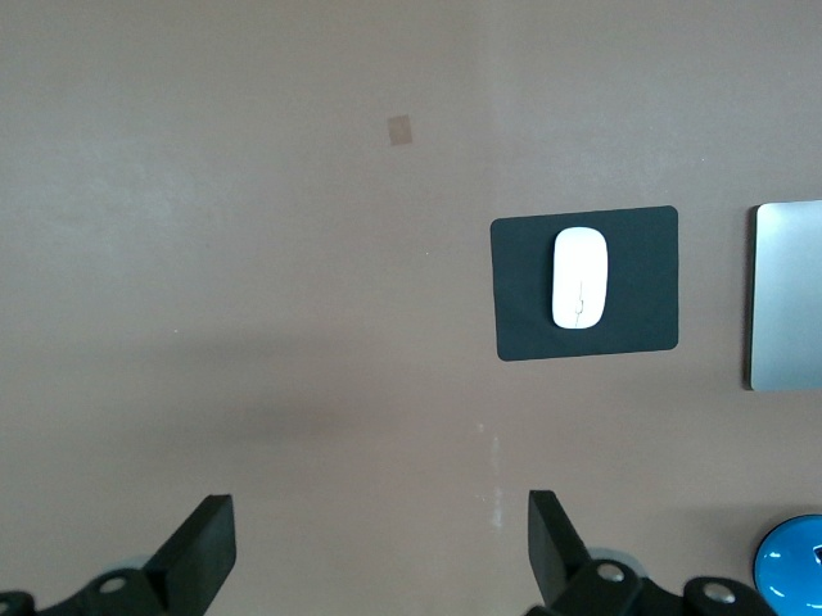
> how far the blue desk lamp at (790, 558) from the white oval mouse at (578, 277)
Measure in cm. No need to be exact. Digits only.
42
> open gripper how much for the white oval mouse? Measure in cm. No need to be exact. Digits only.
6
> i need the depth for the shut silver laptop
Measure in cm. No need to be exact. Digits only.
55
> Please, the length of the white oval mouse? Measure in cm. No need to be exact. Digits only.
11
